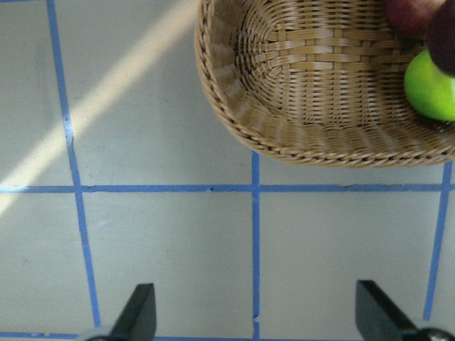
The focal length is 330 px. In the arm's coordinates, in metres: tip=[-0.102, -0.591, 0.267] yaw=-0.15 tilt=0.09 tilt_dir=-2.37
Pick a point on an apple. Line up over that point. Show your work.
Apple: at (409, 17)
Going straight down, the gripper lands at: (250, 176)
Gap right in the image ≈ 0.157 m
Gap up in the image ≈ 0.168 m
Image right, in the arm's axes = (cos(yaw), sin(yaw)) = (cos(-0.15), sin(-0.15)) = (0.989, -0.149)
Image up, in the arm's axes = (-sin(yaw), cos(yaw)) = (0.149, 0.989)
Move = gap right * image right + gap up * image up = 0.157 * (0.989, -0.149) + 0.168 * (0.149, 0.989) = (0.180, 0.143) m
Goal = tip + move = (-0.102, -0.591) + (0.180, 0.143) = (0.078, -0.448) m
Distance to move = sqrt(0.180^2 + 0.143^2) = 0.230 m
Lined up to begin with (within 0.02 m)? 0.230 >= 0.02, so no
